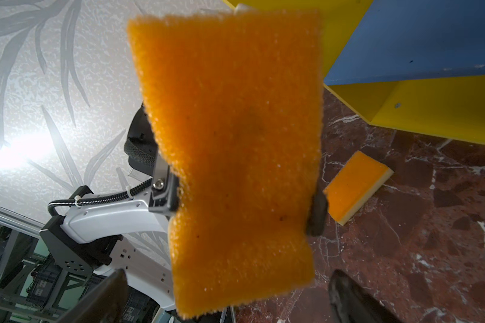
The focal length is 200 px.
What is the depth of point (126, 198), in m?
0.30
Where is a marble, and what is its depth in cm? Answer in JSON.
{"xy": [428, 246], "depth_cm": 24.8}
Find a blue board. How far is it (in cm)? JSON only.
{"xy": [436, 28], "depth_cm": 21.0}
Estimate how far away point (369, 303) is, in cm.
7.1
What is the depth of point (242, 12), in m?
0.07
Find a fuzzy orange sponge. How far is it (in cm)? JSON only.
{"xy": [229, 72], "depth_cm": 6.8}
